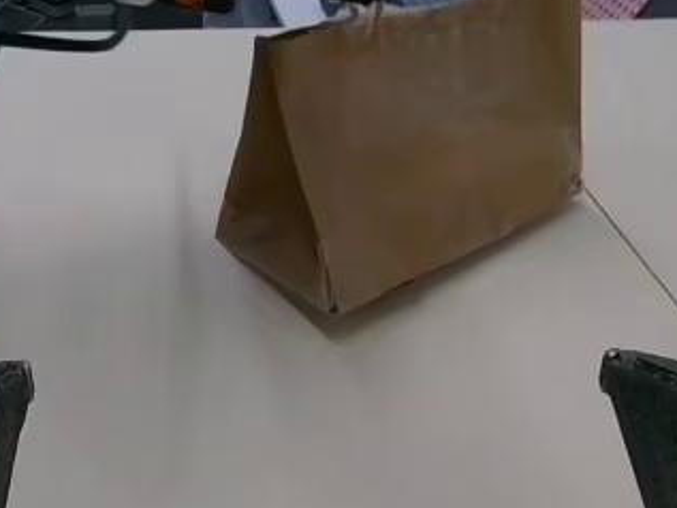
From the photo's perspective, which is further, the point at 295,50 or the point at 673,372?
the point at 295,50

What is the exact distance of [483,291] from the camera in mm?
429

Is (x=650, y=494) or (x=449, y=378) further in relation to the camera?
(x=449, y=378)

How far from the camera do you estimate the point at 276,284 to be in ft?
1.37

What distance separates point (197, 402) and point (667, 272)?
0.857 ft

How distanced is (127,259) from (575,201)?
0.856ft

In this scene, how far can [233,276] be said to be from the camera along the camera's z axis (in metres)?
0.42

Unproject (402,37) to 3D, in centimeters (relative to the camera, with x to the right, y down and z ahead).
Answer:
(2.8, -9.8, 39.5)

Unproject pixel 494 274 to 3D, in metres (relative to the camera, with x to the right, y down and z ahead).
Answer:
(0.078, 0.011, 0.443)

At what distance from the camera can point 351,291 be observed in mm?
385

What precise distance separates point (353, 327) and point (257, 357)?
0.165ft

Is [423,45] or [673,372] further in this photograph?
[423,45]

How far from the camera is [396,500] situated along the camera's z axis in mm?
313

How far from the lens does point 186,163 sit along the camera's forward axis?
1.656 feet

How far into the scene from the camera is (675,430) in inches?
3.60

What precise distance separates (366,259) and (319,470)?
0.11 m

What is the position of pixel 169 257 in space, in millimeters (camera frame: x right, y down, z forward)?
(-87, 2, 427)

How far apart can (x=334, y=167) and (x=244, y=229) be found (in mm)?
68

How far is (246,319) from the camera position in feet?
1.29

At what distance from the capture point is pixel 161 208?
463mm

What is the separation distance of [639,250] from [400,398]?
0.19 metres
